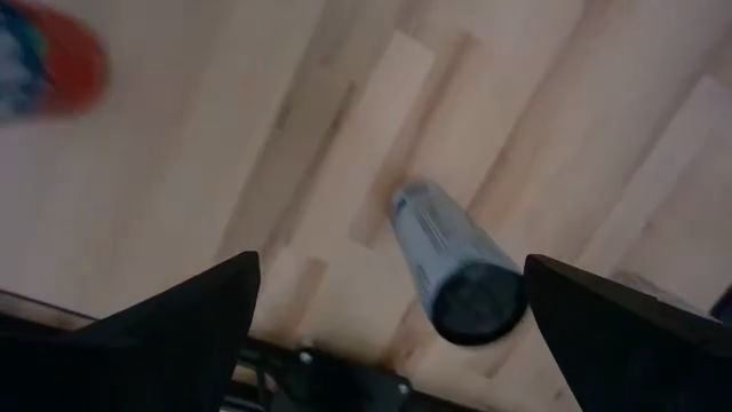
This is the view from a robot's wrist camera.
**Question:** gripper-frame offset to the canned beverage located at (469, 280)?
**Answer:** 4.2 cm right, then 4.5 cm down, then 7.1 cm forward.

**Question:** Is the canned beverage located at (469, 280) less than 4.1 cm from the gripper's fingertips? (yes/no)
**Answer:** No.

